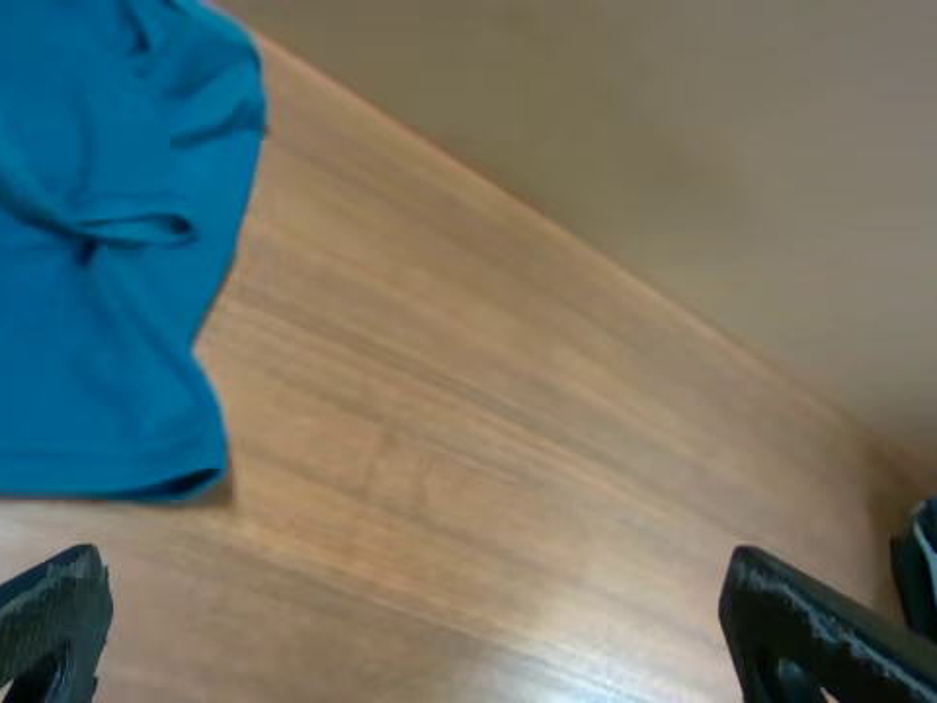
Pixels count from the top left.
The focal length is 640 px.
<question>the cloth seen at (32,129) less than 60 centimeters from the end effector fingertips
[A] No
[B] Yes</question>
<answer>[B] Yes</answer>
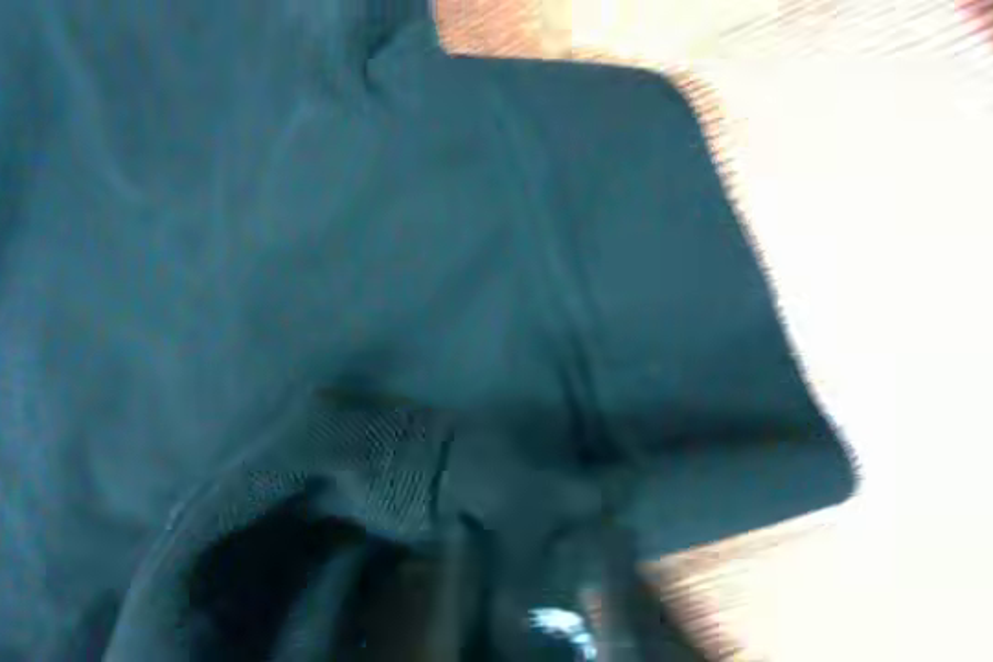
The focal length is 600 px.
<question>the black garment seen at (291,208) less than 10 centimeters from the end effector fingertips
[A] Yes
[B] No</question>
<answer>[B] No</answer>
